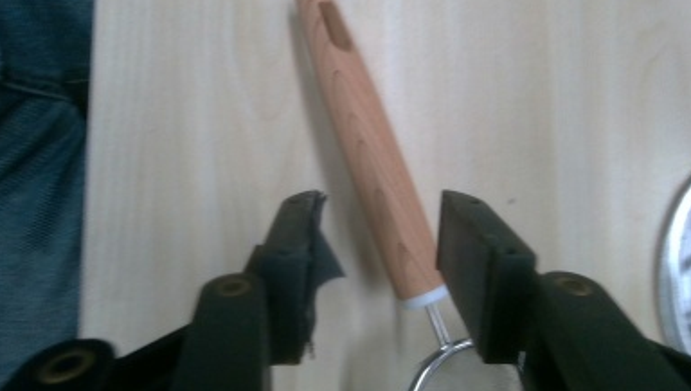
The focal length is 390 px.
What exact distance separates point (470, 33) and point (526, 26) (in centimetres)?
3.0

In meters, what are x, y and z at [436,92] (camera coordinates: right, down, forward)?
(0.040, -0.045, 0.170)

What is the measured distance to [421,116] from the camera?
0.551ft

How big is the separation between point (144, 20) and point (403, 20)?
0.104 meters

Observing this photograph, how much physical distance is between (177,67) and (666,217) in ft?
0.770

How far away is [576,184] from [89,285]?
207mm

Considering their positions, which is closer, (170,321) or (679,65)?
(170,321)

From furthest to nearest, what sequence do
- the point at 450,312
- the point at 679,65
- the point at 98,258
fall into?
the point at 679,65, the point at 450,312, the point at 98,258

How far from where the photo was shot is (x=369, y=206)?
0.143 metres

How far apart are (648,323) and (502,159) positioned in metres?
0.108

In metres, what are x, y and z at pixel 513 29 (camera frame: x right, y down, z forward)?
(0.078, -0.077, 0.181)

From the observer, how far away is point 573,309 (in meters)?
0.063

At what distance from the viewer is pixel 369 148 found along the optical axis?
0.143 meters

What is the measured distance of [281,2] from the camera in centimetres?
15.7

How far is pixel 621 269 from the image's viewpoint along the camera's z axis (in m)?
0.185

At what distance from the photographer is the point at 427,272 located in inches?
5.26

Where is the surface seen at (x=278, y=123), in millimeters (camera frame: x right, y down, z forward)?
(-26, -28, 153)

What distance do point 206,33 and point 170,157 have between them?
0.050 metres

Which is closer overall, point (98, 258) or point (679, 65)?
point (98, 258)

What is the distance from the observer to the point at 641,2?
0.652 ft

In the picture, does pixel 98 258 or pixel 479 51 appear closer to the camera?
pixel 98 258

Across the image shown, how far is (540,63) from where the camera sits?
0.600 feet

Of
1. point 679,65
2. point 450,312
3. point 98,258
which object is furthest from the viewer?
point 679,65
